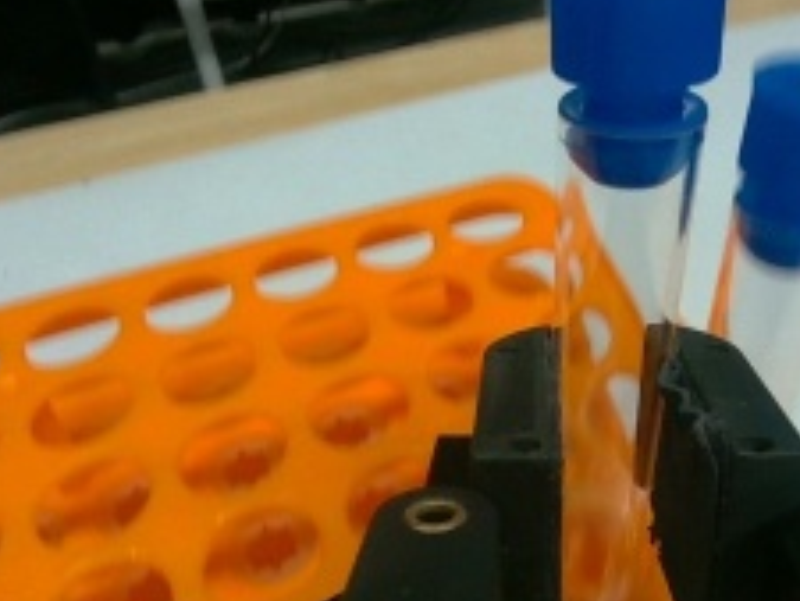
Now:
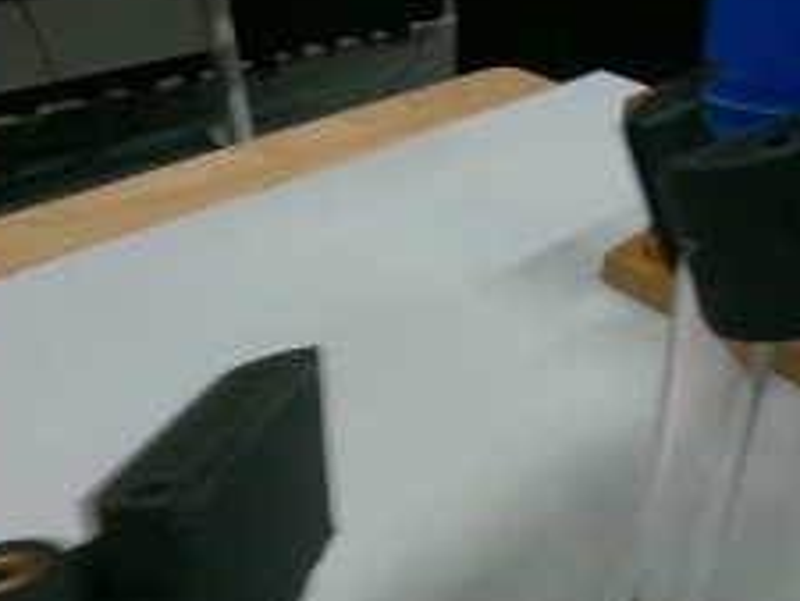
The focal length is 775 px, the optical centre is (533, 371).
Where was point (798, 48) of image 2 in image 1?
moved
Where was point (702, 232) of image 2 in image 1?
moved
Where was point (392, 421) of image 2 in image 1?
out of view
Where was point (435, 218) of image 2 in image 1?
out of view
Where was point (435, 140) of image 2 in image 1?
out of view
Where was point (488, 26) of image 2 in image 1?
out of view
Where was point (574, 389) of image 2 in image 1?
out of view
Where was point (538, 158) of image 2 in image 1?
out of view
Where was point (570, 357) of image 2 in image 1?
out of view
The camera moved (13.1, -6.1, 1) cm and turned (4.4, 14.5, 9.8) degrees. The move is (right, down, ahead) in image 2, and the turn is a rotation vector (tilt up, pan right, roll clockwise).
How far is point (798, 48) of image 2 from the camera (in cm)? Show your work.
Match in image 1: it moved, so can't triangulate
Depth: about 8.2 cm
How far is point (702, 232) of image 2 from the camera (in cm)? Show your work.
Match in image 1: it moved, so can't triangulate
Depth: about 8.1 cm
